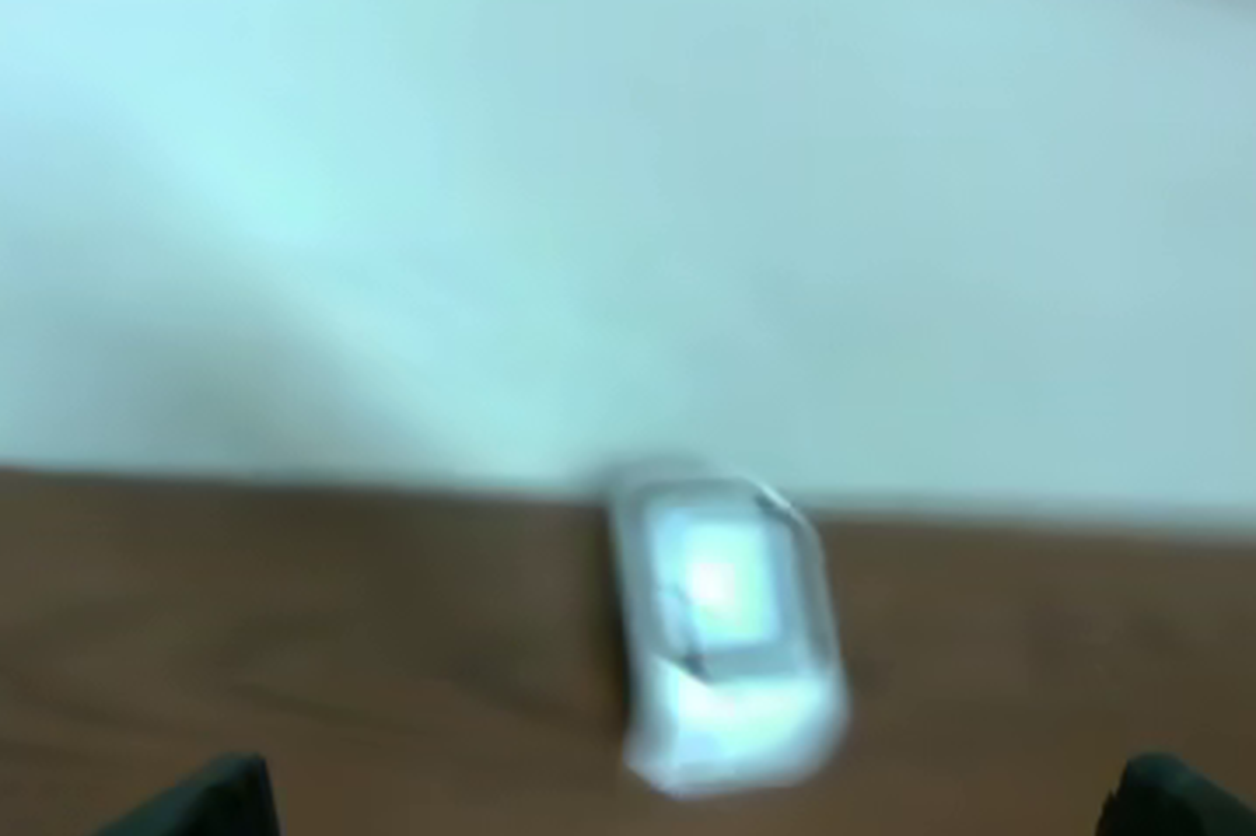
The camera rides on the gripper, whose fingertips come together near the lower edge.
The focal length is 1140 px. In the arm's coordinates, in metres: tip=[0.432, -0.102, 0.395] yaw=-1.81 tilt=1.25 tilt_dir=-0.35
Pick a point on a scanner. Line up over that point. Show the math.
Scanner: pixel (722, 631)
Going straight down, the gripper lands: below the image
Offset right in the image ~ 0.132 m
Offset up in the image ~ 0.256 m
Image right, in the arm's axes = (cos(yaw), sin(yaw)) = (cos(-1.81), sin(-1.81)) = (-0.237, -0.972)
Image up, in the arm's axes = (-sin(yaw), cos(yaw)) = (0.972, -0.237)
Move = offset right * image right + offset up * image up = 0.132 * (-0.237, -0.972) + 0.256 * (0.972, -0.237) = (0.218, -0.189) m
New position = tip + move = (0.432, -0.102) + (0.218, -0.189) = (0.650, -0.291) m
Distance to move = sqrt(0.218**2 + (-0.189)**2) = 0.289 m
Already lined up (within 0.02 m)? 0.289 >= 0.02, so no
